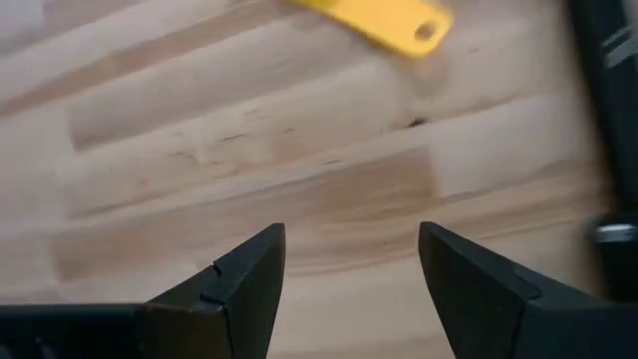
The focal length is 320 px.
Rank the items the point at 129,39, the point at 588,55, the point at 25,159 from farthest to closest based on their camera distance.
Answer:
the point at 25,159 > the point at 129,39 > the point at 588,55

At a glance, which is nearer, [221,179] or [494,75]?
[494,75]

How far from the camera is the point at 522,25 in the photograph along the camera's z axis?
18.4 cm

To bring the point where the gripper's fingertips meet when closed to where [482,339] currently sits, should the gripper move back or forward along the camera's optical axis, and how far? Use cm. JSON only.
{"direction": "back", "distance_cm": 3.8}

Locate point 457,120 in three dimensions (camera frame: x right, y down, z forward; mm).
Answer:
(80, -37, 193)

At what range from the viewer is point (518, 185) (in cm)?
18.9

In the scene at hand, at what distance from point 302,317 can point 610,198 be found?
7.75 inches

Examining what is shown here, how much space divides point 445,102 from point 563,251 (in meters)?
0.111

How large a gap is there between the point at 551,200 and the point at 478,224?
42mm

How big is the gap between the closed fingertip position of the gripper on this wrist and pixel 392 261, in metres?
0.105

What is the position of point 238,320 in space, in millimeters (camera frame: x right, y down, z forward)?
(-17, 27, 64)

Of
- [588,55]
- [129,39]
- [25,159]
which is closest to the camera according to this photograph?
[588,55]

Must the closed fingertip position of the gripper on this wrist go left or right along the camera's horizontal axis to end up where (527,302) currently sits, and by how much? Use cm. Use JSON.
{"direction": "right", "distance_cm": 2.6}

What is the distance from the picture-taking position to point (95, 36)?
0.763 feet

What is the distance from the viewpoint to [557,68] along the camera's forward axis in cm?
18.2

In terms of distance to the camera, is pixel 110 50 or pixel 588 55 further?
pixel 110 50

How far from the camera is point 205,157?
8.76 inches

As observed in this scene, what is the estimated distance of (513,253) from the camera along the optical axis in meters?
0.191

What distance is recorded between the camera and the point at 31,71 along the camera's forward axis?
0.244m

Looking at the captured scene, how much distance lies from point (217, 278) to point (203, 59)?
0.193 metres

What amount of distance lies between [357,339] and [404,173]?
112 millimetres

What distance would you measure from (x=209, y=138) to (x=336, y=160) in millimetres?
89

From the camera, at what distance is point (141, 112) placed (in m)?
0.229

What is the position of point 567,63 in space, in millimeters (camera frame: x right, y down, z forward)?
(138, -67, 181)

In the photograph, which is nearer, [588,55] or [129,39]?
[588,55]

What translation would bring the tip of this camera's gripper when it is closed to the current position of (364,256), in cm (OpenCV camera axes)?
(1.5, 3.0, 9.8)

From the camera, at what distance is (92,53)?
234 mm
